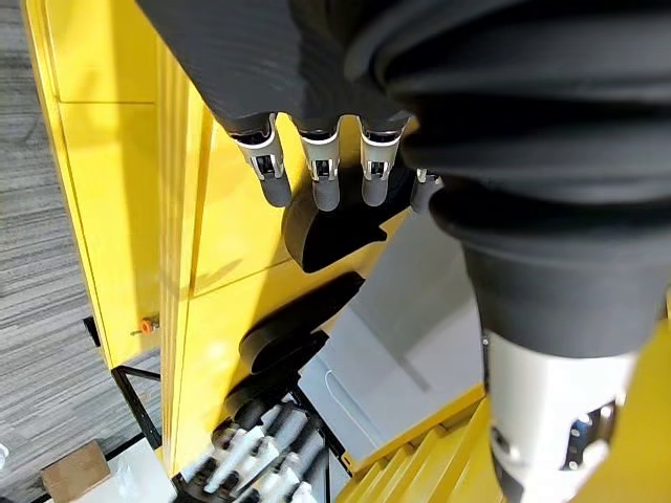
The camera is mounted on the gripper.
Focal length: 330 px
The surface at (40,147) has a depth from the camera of sixty-eight centimetres.
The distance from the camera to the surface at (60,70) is forty-six centimetres.
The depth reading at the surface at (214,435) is seventy-seven centimetres.
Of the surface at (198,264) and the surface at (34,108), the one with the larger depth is the surface at (34,108).
